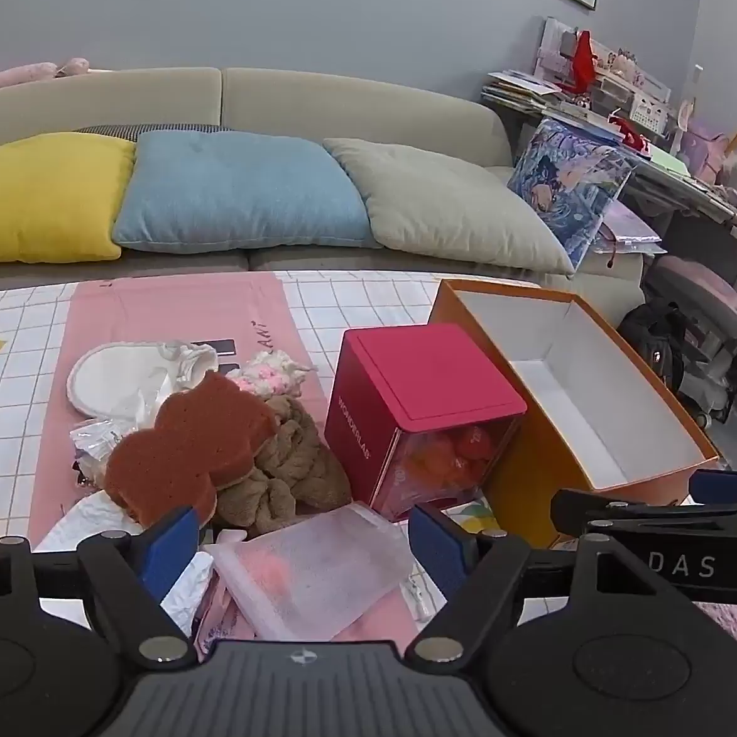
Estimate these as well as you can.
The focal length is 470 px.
the brown flower-shaped sponge seen at <208, 433> depth (from camera) (cm) = 30.6
the brown flower-shaped sponge seen at <208, 433> est. width (cm) = 6.5
